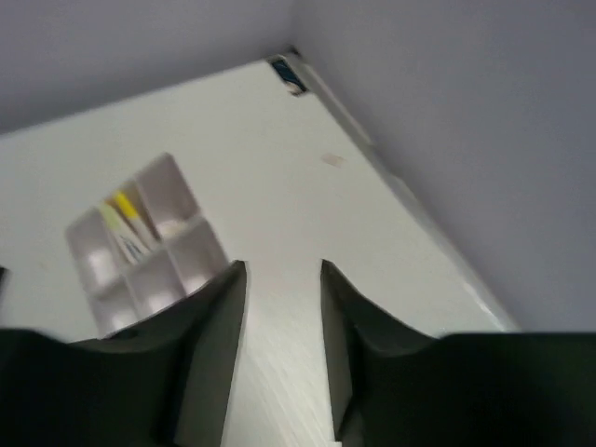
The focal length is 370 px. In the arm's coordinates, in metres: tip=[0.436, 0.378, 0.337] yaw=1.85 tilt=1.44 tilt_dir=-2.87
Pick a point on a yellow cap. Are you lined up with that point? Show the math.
Yellow cap: at (125, 205)
Going straight down, the gripper lands at: (269, 385)
Offset right in the image ~ -0.174 m
Offset up in the image ~ 0.172 m
Image right, in the arm's axes = (cos(yaw), sin(yaw)) = (cos(1.85), sin(1.85)) = (-0.276, 0.961)
Image up, in the arm's axes = (-sin(yaw), cos(yaw)) = (-0.961, -0.276)
Move = offset right * image right + offset up * image up = -0.174 * (-0.276, 0.961) + 0.172 * (-0.961, -0.276) = (-0.117, -0.215) m
Goal = tip + move = (0.436, 0.378) + (-0.117, -0.215) = (0.319, 0.163) m
Length of the move = sqrt((-0.117)**2 + (-0.215)**2) = 0.245 m
Lined up (within 0.02 m)? 0.245 >= 0.02, so no
